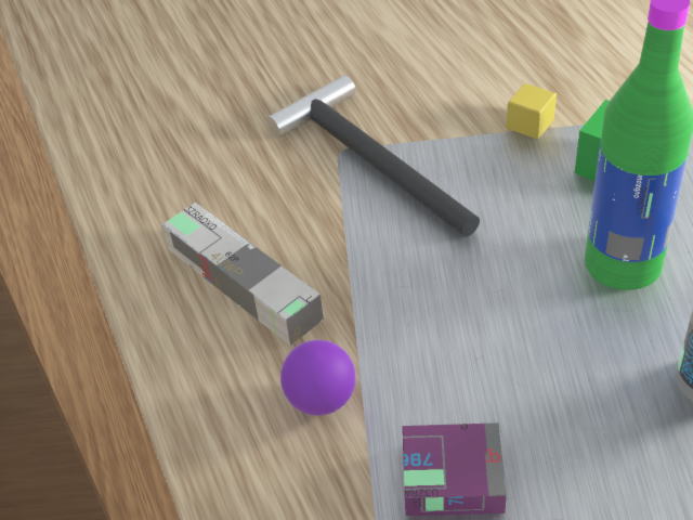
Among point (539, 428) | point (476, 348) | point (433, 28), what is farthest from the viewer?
point (433, 28)

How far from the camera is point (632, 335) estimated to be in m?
1.001

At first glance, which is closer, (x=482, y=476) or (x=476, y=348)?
(x=482, y=476)

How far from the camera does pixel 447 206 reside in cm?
109.9

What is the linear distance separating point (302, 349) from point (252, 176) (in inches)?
12.27

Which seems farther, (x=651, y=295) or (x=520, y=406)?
(x=651, y=295)

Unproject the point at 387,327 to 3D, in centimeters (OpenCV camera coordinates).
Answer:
(3.9, 6.5, 102.7)

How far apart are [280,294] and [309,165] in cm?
22.7

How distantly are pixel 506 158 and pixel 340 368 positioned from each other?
0.372 metres

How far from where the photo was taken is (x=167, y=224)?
1087mm

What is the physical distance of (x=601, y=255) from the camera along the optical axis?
3.356 ft

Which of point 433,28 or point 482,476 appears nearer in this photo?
point 482,476

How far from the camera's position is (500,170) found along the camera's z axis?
1.166 m

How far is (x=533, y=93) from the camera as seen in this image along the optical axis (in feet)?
3.903

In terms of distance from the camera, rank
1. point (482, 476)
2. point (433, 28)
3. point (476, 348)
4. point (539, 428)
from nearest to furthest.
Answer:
1. point (482, 476)
2. point (539, 428)
3. point (476, 348)
4. point (433, 28)

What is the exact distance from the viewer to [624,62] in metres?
1.282

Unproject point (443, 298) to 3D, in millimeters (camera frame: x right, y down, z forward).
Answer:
(95, 37, 1047)

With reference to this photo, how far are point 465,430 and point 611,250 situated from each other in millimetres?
236

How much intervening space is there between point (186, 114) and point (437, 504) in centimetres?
60.3

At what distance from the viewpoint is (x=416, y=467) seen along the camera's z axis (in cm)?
88.5

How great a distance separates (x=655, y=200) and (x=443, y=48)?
1.488 ft

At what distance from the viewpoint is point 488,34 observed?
1.338 m

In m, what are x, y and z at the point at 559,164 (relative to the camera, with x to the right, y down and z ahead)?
(0.231, -0.104, 1.167)
